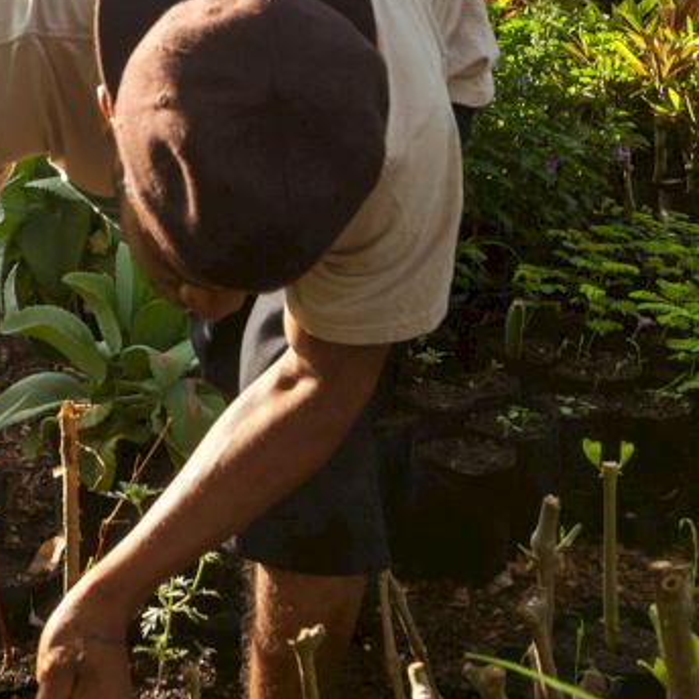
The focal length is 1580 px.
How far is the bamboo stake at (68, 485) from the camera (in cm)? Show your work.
Edge pixels: (68, 402), (71, 588)
True size ≈ 22.5 cm
Apparent size = √((71 - 68)² + (588 - 402)²) = 186 px
Distance from the camera = focal length · true size / apparent size = 1580 · 22.5 / 186 = 191.1 cm
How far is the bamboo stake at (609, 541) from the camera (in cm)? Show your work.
Edge pixels: (610, 460), (610, 646)
True size ≈ 26.5 cm
Apparent size = 646 - 460 = 186 px
Distance from the camera = focal length · true size / apparent size = 1580 · 26.5 / 186 = 225.1 cm
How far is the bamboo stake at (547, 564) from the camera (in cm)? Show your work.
Edge pixels: (547, 495), (543, 627)
True size ≈ 13.6 cm
Apparent size = √((547 - 543)² + (627 - 495)²) = 132 px
Distance from the camera = focal length · true size / apparent size = 1580 · 13.6 / 132 = 162.8 cm
